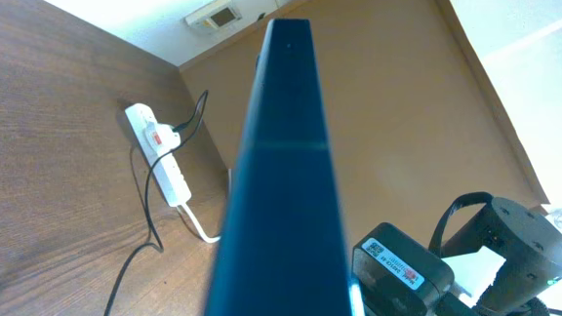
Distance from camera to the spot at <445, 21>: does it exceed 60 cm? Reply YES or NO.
YES
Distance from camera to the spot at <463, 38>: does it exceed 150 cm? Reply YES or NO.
NO
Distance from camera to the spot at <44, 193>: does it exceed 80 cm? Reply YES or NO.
NO
